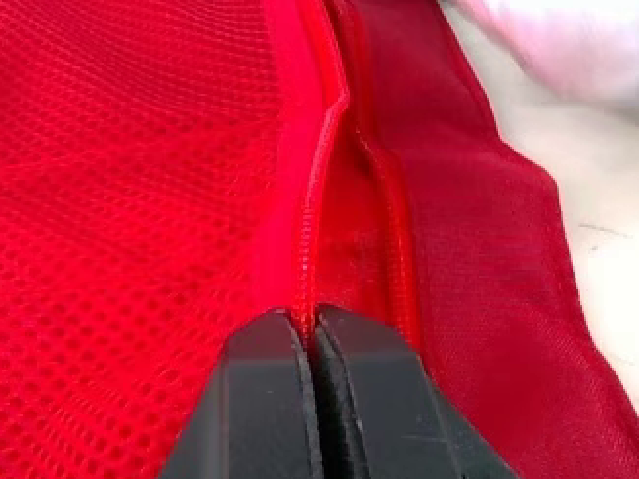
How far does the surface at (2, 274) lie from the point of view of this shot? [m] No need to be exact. 0.15 m
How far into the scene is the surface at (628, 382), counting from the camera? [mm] 154 mm
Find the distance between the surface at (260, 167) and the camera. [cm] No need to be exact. 16 cm
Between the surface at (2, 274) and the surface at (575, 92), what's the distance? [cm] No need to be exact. 13 cm
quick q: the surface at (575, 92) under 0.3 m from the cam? yep
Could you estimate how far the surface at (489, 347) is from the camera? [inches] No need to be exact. 6 in
